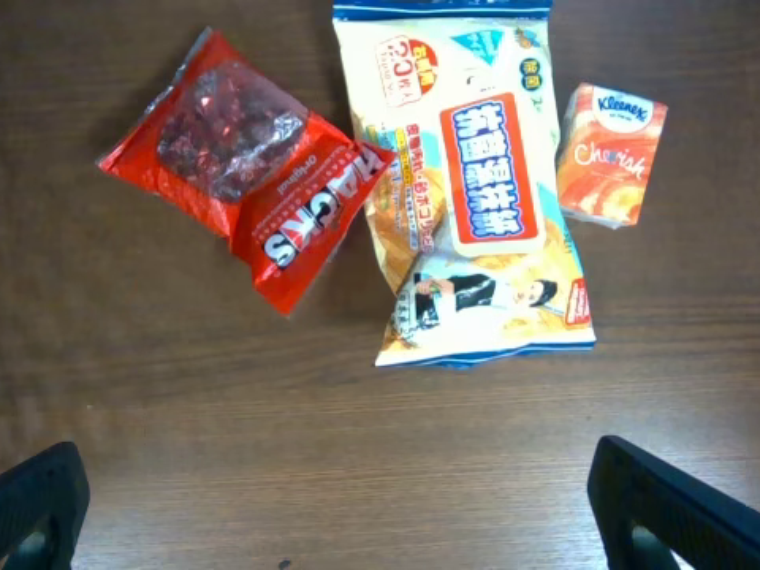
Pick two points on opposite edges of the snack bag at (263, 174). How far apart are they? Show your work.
True size ≈ 13.8 cm
Edges: (162, 93), (341, 237)
Apparent size = √((341 − 162)² + (237 − 93)²) = 230 px
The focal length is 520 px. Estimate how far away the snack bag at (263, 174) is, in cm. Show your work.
Depth = focal length × true size / apparent size = 520 × 13.8 / 230 = 31.2 cm
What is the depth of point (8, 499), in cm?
7.4
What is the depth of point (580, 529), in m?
0.331
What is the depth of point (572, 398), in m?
0.330
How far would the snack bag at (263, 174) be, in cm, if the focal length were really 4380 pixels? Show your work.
Depth = focal length × true size / apparent size = 4380 × 13.8 / 230 = 262.8 cm
